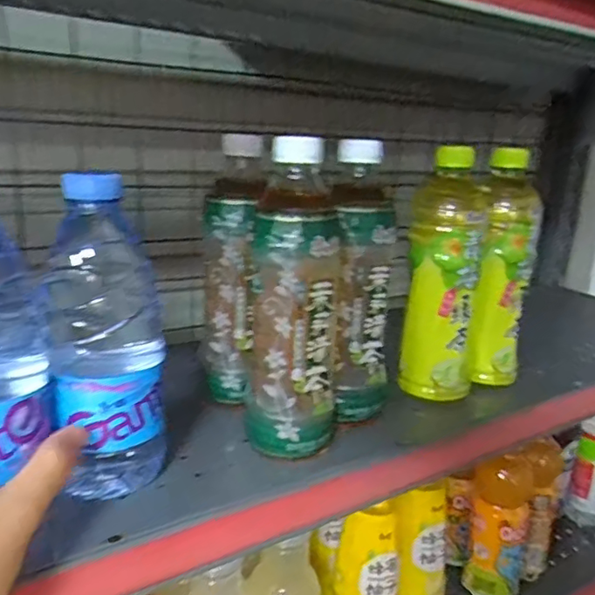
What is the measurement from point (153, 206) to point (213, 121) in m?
0.106

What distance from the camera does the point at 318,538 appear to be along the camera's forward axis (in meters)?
0.595

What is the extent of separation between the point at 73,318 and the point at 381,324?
0.223 m

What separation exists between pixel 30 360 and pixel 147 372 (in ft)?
0.220

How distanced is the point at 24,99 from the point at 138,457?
32.2 cm

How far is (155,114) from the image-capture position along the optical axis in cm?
54.8

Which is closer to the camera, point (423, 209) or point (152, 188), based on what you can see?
point (423, 209)

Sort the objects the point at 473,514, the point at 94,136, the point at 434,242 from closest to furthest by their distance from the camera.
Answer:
the point at 434,242, the point at 94,136, the point at 473,514

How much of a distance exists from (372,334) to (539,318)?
750 millimetres

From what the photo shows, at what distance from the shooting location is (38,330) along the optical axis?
31.3cm

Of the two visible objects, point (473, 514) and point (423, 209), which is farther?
point (473, 514)

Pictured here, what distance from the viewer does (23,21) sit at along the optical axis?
0.466 m

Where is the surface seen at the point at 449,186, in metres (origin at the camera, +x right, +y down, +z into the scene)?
(0.127, -0.093, 0.476)

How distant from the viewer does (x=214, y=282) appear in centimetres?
44.9

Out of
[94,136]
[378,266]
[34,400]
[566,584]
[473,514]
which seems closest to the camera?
[34,400]

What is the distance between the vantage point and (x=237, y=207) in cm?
43.3

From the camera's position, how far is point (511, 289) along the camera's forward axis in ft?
1.678

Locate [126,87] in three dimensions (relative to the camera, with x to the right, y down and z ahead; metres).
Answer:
(-0.158, -0.193, 0.525)

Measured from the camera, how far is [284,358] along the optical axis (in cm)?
38.0

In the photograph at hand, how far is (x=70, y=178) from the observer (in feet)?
1.067

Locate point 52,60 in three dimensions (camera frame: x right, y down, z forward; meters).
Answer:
(-0.209, -0.202, 0.486)

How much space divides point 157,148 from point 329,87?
0.217 metres

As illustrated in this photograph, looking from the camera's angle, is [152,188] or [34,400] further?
[152,188]
